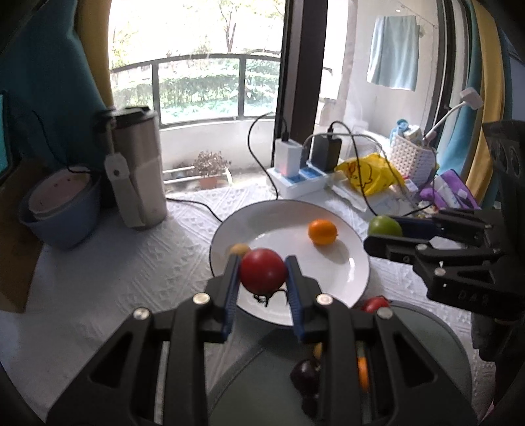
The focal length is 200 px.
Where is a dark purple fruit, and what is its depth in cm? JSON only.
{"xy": [305, 376], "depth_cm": 10.9}
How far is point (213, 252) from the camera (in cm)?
20.0
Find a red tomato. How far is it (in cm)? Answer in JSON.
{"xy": [262, 270], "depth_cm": 10.2}
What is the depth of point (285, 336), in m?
0.158
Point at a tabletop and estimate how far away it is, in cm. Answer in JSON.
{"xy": [98, 262], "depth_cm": 19.2}
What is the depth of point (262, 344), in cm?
15.1
